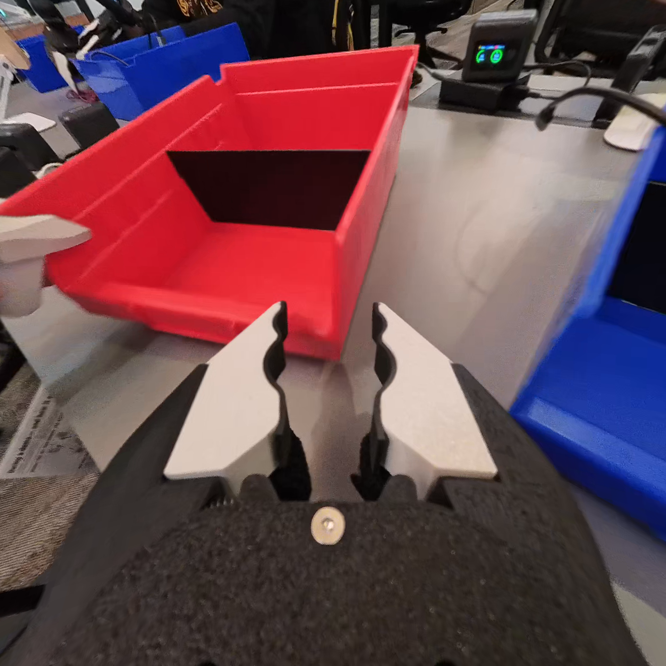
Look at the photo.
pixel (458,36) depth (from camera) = 3.038 m
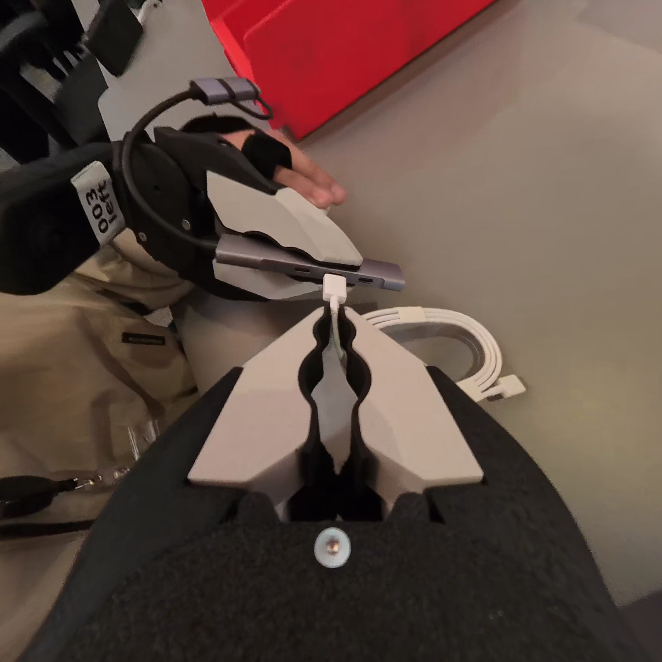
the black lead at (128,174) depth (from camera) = 0.167 m
